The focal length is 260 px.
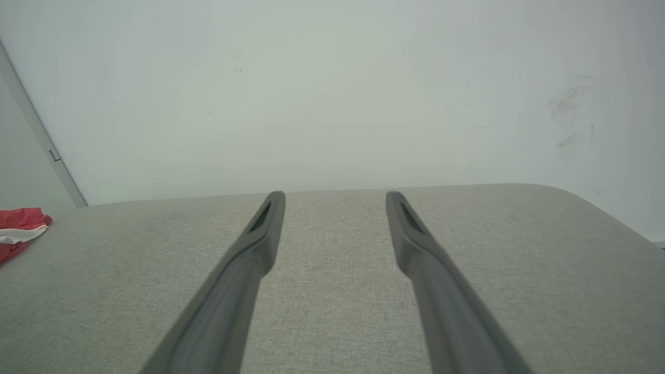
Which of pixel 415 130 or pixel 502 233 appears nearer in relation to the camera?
pixel 502 233

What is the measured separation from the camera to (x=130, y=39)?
1.960 feet

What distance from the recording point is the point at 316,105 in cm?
60.9

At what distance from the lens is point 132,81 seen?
64.1 centimetres

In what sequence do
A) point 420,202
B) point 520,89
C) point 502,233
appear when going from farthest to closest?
point 520,89 > point 420,202 > point 502,233

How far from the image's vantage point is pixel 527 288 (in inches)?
9.80

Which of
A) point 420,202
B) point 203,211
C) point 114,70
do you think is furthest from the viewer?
point 114,70

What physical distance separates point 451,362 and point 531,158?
0.714 metres

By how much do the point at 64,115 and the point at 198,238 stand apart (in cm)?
72.0

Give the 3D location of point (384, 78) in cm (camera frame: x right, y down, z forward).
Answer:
(12.1, -23.9, 56.6)

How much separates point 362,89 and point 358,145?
132 millimetres

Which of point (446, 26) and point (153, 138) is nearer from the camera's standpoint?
point (446, 26)

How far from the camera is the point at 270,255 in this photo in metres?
0.087

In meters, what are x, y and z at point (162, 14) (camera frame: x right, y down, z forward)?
(-0.388, -0.393, 0.567)

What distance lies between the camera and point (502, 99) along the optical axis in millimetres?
554

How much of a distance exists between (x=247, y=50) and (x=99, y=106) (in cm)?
46.8

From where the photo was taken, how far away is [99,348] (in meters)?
0.234

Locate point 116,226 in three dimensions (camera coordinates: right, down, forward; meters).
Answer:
(-0.392, 0.076, 0.454)

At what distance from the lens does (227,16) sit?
21.84 inches

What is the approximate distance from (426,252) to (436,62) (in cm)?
58.0

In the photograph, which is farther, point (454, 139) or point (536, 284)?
point (454, 139)

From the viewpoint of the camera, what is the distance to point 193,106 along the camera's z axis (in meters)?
0.649

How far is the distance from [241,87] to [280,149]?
6.91 inches
